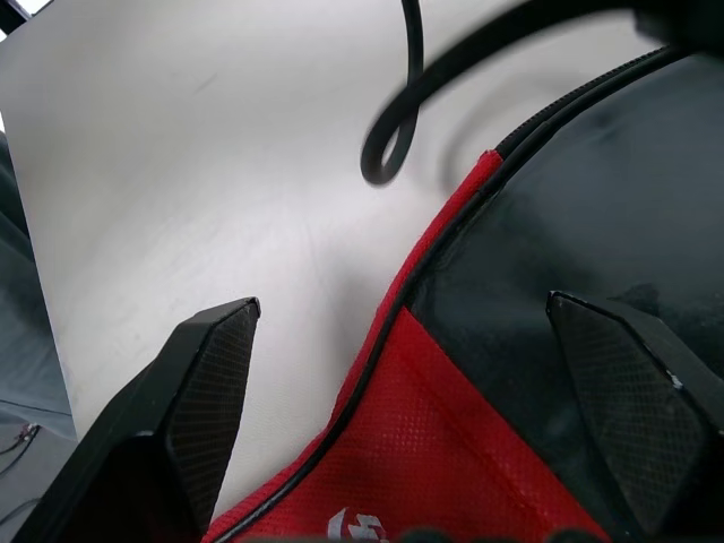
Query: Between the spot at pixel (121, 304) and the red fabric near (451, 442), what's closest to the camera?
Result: The red fabric near (451, 442)
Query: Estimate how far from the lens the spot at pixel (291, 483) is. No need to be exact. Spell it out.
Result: Eleven centimetres
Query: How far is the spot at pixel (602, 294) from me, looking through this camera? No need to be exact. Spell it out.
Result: Eleven centimetres
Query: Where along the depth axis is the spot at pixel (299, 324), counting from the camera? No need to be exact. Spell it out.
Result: Fourteen centimetres
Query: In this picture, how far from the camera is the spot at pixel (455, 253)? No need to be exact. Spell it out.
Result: Twelve centimetres
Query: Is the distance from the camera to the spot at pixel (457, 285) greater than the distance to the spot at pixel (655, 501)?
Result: Yes
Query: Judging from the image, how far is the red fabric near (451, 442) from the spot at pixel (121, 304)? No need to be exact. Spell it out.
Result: Fourteen centimetres
